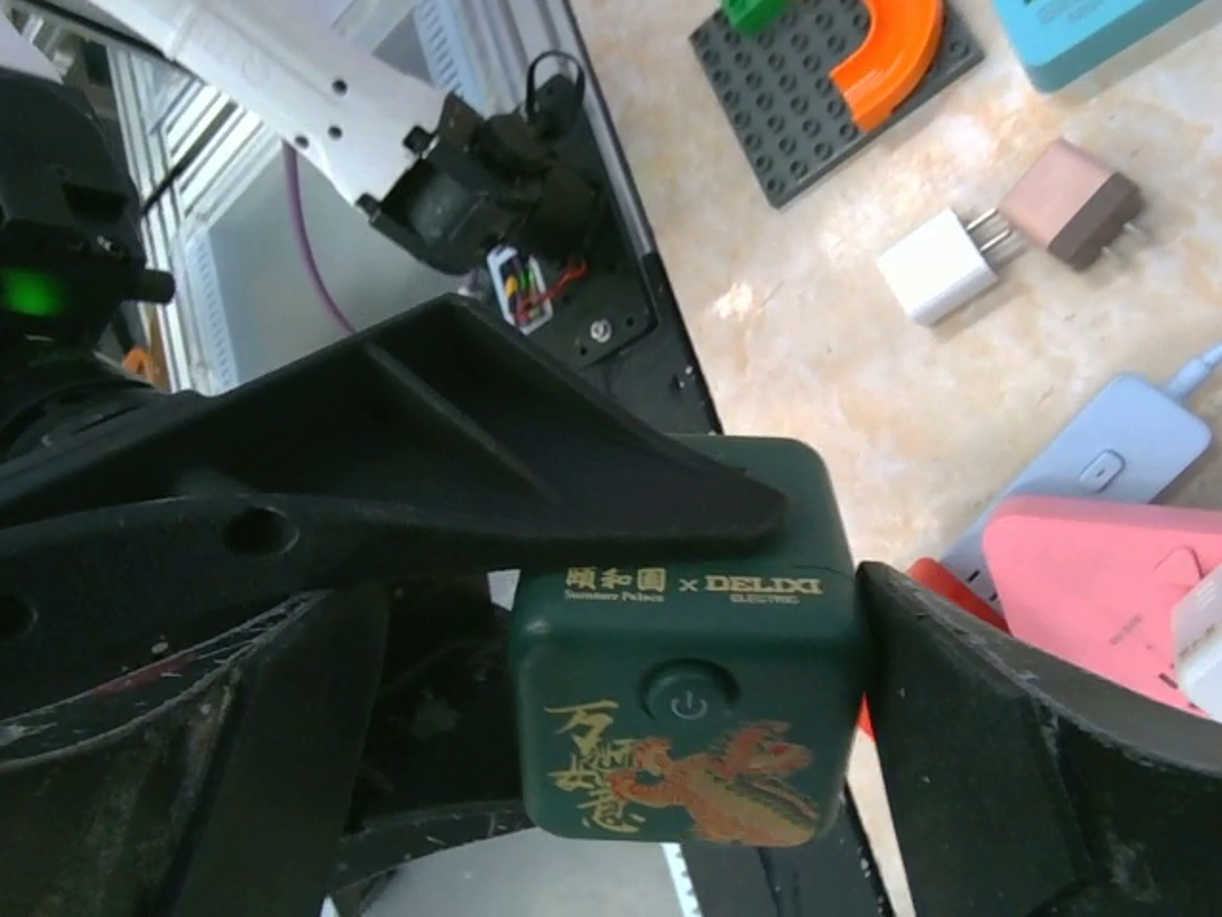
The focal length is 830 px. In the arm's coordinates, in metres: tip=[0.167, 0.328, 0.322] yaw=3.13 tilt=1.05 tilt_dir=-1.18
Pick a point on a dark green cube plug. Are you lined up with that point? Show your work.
Dark green cube plug: at (690, 658)
Where the gripper would land if lowered straight down: (620, 578)
Error right in the picture ≈ 0.023 m
Error up in the picture ≈ -0.010 m
Picture right, in the arm's axes = (cos(yaw), sin(yaw)) = (cos(3.13), sin(3.13)) = (-1.000, 0.012)
Picture up, in the arm's axes = (-sin(yaw), cos(yaw)) = (-0.012, -1.000)
Move = error right * picture right + error up * picture up = 0.023 * (-1.000, 0.012) + (-0.010) * (-0.012, -1.000) = (-0.023, 0.010) m
Target = tip + move = (0.167, 0.328) + (-0.023, 0.010) = (0.144, 0.338) m
Distance to move = sqrt((-0.023)^2 + 0.010^2) = 0.025 m
Lined up (within 0.02 m)? 0.025 >= 0.02, so no
